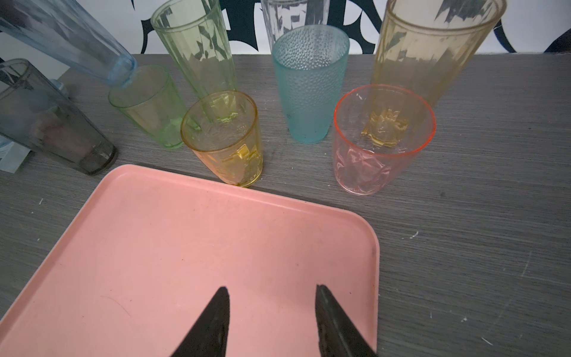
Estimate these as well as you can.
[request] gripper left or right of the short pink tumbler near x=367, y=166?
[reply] left
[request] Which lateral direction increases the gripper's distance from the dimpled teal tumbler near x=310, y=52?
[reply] left
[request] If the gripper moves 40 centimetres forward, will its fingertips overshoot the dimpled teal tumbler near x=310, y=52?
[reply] yes
